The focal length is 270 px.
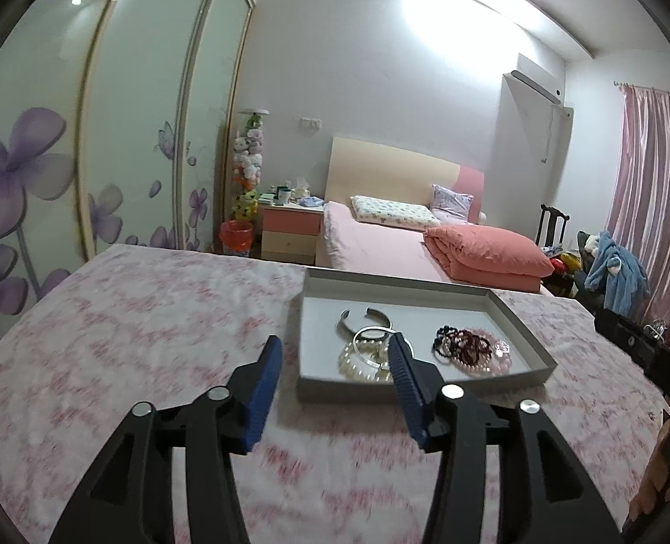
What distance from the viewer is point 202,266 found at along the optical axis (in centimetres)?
41.1

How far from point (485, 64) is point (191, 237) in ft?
9.865

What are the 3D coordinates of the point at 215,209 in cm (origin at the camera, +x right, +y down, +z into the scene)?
(-97.5, -51.2, 202.9)

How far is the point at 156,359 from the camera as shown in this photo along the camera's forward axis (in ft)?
0.733

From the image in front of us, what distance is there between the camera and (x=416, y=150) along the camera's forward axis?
83.95 inches

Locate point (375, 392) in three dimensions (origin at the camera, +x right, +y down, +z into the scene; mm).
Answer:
(36, 105, 219)

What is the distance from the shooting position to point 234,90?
1.744m

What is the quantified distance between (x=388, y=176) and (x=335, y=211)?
59.4 cm

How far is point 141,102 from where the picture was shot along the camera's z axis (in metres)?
0.753

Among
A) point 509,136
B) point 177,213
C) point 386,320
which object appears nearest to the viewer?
point 386,320

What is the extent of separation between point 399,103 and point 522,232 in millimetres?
1956

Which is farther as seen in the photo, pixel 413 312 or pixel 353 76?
pixel 353 76

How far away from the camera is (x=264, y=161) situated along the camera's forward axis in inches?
82.05

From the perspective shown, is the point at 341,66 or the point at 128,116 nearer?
the point at 128,116

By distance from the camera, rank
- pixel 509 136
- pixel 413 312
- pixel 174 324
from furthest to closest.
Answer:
pixel 509 136, pixel 413 312, pixel 174 324

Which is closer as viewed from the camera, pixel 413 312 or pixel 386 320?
pixel 386 320

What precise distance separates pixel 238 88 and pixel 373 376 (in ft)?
7.800

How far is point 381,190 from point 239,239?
4.008 feet

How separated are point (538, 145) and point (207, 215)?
3.371 m

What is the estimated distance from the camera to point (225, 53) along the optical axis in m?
1.362

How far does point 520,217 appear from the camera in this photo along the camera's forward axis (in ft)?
8.085

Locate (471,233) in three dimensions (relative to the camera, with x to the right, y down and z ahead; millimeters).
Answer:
(732, -206, 1313)

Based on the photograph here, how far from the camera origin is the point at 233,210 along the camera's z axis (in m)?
2.071
